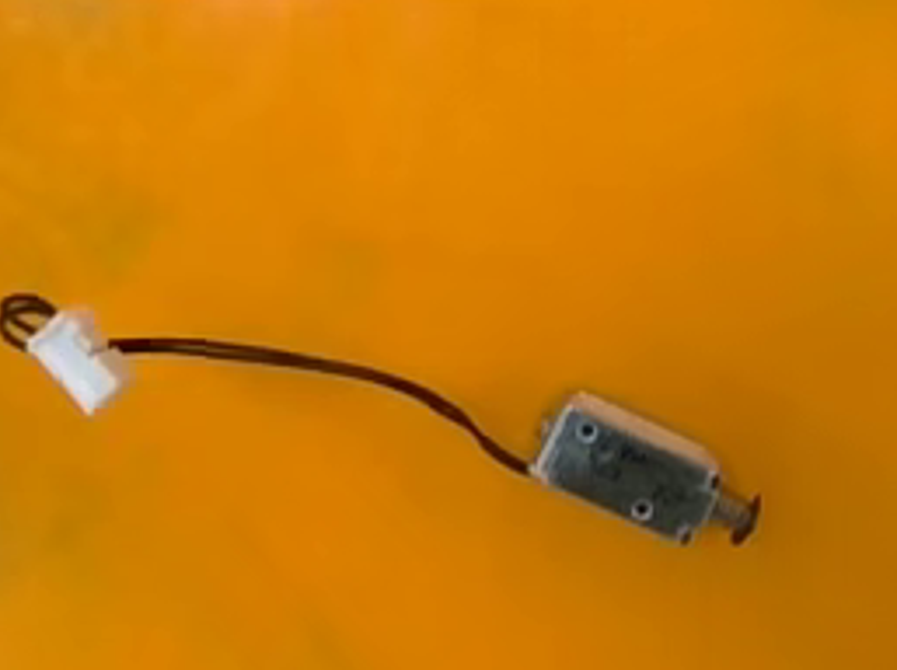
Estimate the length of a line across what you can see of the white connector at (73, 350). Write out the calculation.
Real size ≈ 1.2 cm
Edge pixels: (48, 323), (117, 397)
Size in pixels = √((117 - 48)² + (397 - 323)²) = 101 px
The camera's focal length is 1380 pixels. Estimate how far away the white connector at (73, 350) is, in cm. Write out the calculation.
Distance from the camera = focal length · real size / size in pixels = 1380 · 1.2 / 101 = 16.4 cm
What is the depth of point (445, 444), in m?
0.172
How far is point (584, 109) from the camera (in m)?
0.161
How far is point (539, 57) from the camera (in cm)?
15.9
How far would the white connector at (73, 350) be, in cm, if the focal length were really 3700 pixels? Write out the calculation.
Distance from the camera = focal length · real size / size in pixels = 3700 · 1.2 / 101 = 44.0 cm
